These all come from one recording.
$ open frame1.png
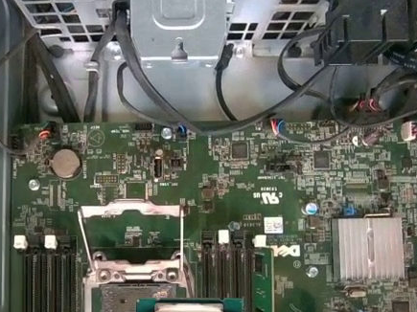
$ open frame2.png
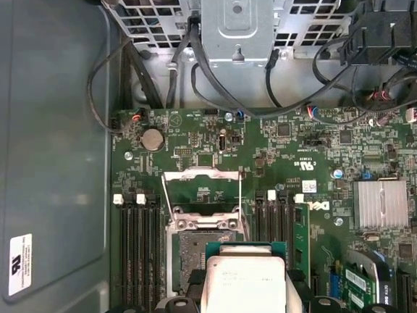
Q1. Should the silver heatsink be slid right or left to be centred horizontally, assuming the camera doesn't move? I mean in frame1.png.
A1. Left.

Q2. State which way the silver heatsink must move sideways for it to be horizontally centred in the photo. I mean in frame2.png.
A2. Left.

